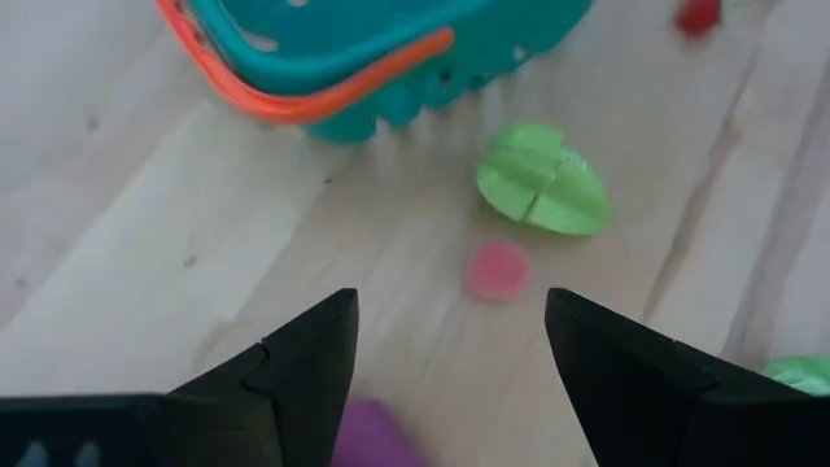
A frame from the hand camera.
Say the small red toy strawberry seen at column 695, row 20 is blown leftward. Does it drift toward the edge or the middle of the image?
The middle
Someone sees this photo directly on a screen. Which half, right or left, should they look at to find the small red toy strawberry seen at column 695, row 20?
Right
